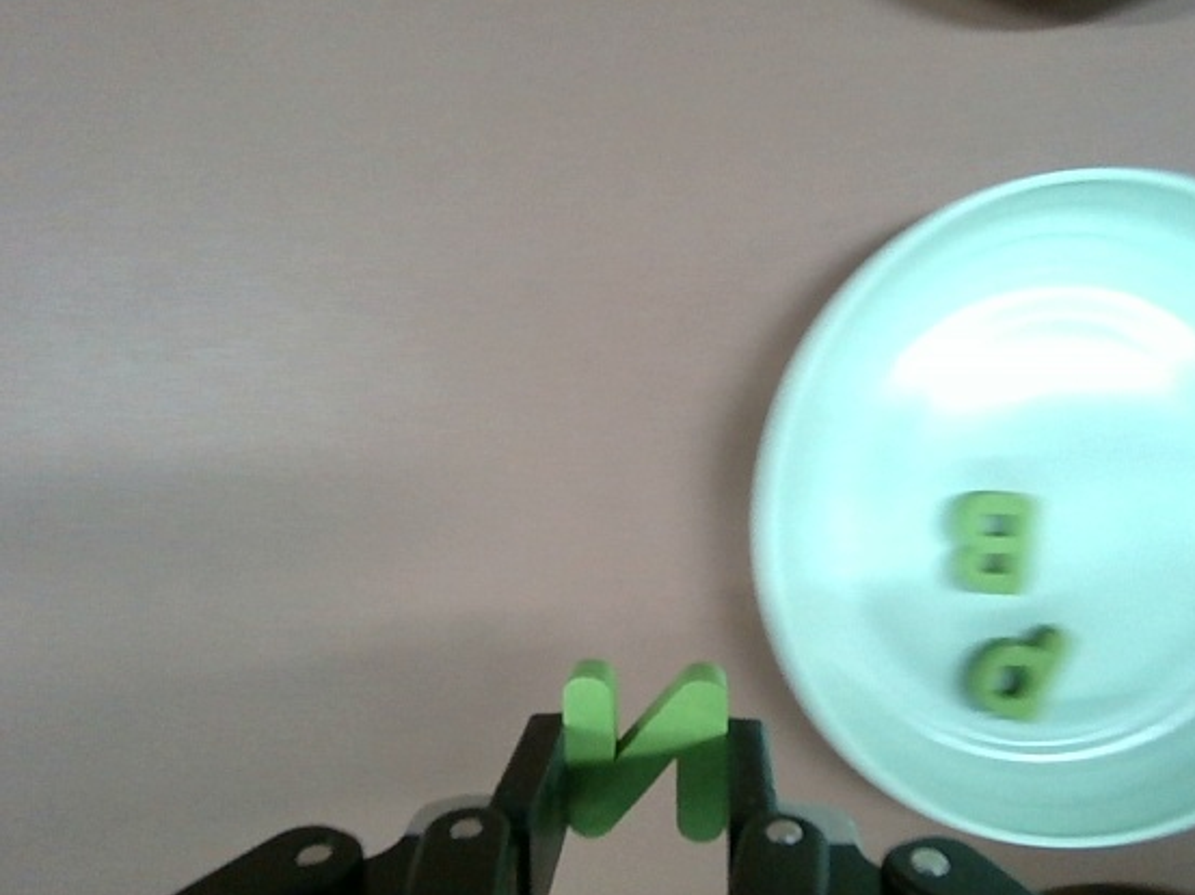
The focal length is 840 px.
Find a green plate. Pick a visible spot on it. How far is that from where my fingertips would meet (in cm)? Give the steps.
Where the fingertips would meet: at (645, 790), depth ≈ 16.4 cm
Green plate: at (1068, 485), depth ≈ 26.0 cm
Forward = object depth − fingertip depth = 26.0 − 16.4 = 9.6 cm
Right of the fingertips ≈ 12.6 cm
Down from the fingertips ≈ -5.9 cm
Straight-line distance = √(forward² + right² + down²) = √(9.6² + 12.6² + (-5.9)²) = 16.9 cm
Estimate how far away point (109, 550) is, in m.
0.248
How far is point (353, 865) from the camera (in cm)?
11.2
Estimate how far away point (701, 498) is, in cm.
25.8
